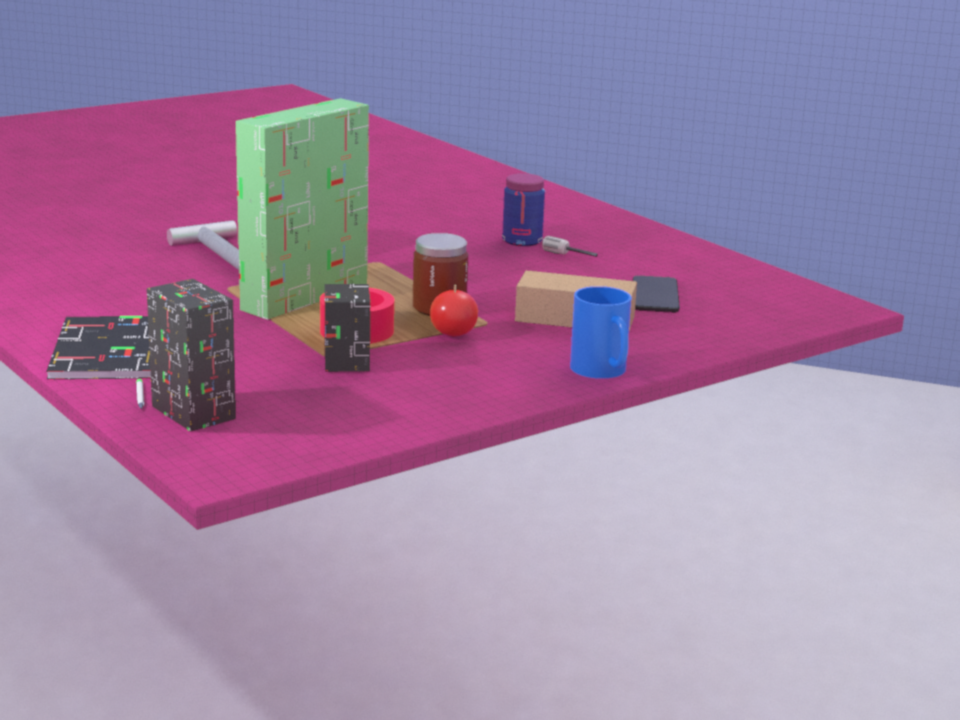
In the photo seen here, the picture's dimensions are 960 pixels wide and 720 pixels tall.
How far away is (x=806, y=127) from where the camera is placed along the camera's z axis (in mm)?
4335

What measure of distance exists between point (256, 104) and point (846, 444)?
171.8cm

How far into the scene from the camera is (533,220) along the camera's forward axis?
261.7cm

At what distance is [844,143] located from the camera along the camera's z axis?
4.32 meters

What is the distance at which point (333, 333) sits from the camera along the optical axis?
6.822 feet

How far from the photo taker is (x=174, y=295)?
190.0 cm

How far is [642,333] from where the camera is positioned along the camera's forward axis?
2.28m

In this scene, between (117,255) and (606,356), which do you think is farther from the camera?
(117,255)

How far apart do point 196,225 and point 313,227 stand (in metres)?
0.37

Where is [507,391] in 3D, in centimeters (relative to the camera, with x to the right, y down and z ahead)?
(3.6, 4.1, 206.5)

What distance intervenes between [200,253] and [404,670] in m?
0.95

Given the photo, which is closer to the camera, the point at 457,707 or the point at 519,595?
the point at 457,707

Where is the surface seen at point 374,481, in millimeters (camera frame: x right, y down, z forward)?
(-250, 288, 3781)

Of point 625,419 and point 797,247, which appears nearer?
point 625,419

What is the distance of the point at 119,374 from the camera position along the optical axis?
2.06 m

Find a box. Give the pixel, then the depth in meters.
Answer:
(347, 327), 2.078 meters

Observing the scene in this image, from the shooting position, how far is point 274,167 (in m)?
2.20

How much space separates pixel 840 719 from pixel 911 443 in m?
1.32
